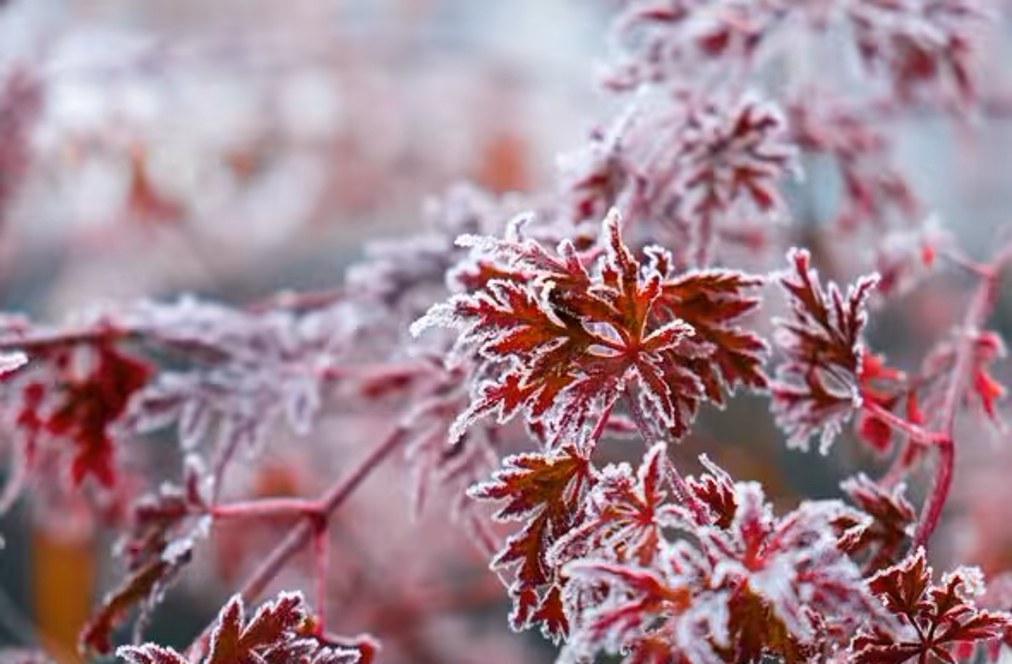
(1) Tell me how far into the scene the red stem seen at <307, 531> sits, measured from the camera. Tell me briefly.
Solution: 41.1 centimetres, roughly.
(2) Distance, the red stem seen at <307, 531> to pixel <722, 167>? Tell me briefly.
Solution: Straight line: 12.4 centimetres.
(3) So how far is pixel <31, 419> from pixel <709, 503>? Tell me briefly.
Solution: It comes to 18.4 centimetres.
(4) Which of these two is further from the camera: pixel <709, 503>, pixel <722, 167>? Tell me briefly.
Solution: Pixel <722, 167> is the farther one.
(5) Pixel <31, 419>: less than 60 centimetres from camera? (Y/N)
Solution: Y
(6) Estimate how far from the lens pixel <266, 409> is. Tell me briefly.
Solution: 44.6 centimetres or so.
